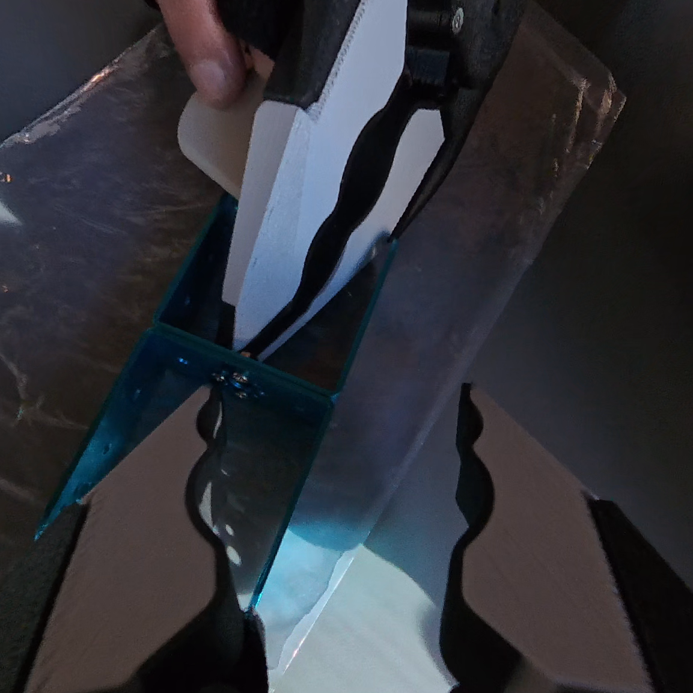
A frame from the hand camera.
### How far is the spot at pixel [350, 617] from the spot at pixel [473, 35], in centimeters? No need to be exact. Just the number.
18

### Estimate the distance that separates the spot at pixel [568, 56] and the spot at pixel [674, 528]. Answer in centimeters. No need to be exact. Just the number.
22

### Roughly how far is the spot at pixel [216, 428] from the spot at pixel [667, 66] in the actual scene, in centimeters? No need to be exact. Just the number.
29

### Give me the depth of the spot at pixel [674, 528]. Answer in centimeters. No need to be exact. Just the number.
16

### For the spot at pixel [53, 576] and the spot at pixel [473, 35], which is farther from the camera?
spot at pixel [473, 35]

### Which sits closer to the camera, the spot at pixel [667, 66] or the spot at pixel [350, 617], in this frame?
spot at pixel [350, 617]

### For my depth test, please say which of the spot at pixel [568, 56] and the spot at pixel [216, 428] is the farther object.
spot at pixel [568, 56]

